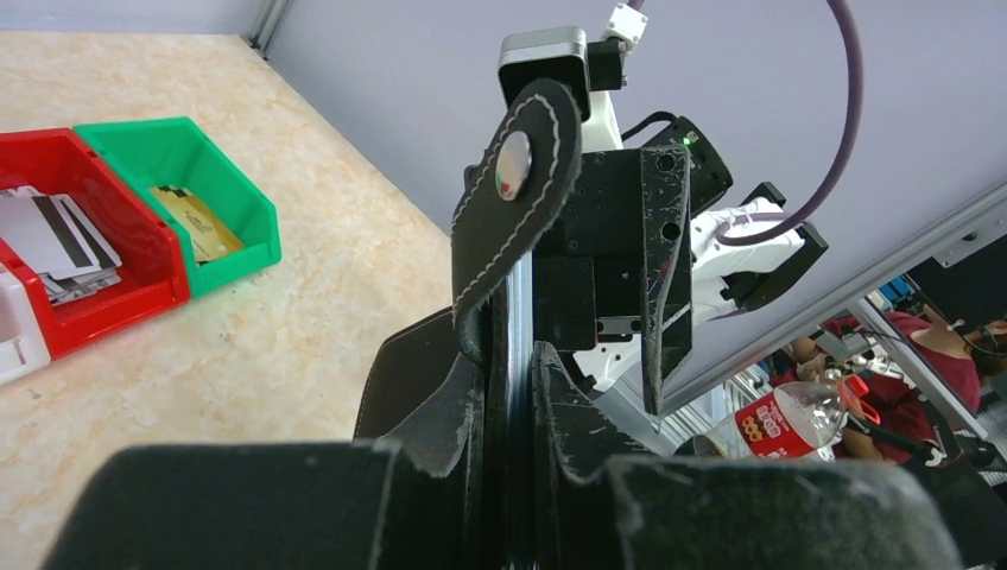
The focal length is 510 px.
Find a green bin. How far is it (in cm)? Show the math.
Location: (158, 153)
Endpoints: (141, 122), (249, 274)
Apparent span = sqrt((249 - 141)^2 + (274 - 122)^2) = 186 px
Actual span ≈ 18.4 cm
Distance from the camera = focal length * actual span / apparent span = 510 * 18.4 / 186 = 50.5 cm
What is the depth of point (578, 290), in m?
0.26
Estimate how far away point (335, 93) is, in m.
0.95
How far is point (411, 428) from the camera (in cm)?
8.9
